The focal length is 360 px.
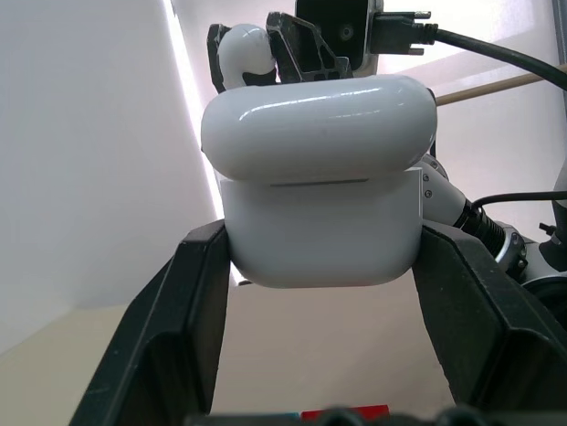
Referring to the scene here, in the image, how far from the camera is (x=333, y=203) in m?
0.084

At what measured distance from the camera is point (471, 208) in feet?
0.965

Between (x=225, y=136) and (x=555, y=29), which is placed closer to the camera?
(x=225, y=136)

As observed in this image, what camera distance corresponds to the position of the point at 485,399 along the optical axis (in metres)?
0.065

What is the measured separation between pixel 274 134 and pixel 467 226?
0.888 ft

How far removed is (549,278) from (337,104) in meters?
0.294

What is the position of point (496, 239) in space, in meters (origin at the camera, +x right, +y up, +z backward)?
(0.174, -0.021, -0.293)

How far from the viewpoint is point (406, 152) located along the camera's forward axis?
0.231 feet

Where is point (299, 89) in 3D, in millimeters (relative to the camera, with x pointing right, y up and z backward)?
(3, 24, -71)

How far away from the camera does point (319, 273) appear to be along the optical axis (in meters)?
0.089

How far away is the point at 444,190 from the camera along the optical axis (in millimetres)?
286

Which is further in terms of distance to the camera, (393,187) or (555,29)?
(555,29)

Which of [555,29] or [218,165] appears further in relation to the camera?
[555,29]

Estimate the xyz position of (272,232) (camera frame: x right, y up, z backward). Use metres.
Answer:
(-0.003, -0.005, -0.088)

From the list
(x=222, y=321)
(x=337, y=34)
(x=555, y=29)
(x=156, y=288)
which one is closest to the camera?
(x=156, y=288)

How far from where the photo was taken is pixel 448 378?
2.92 inches

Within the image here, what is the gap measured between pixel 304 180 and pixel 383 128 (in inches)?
0.78

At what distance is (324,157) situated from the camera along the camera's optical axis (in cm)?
7.1

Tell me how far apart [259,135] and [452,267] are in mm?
47

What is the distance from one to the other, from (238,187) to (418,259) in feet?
0.155

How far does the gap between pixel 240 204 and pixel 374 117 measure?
3.7cm

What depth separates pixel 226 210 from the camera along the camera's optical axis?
3.53 inches

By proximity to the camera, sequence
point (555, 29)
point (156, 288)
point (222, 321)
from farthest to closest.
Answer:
point (555, 29), point (222, 321), point (156, 288)
